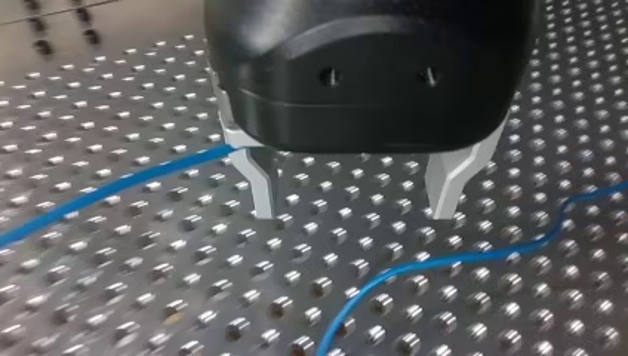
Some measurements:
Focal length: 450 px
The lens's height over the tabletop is 186 mm.
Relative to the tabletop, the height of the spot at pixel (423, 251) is 0 mm.
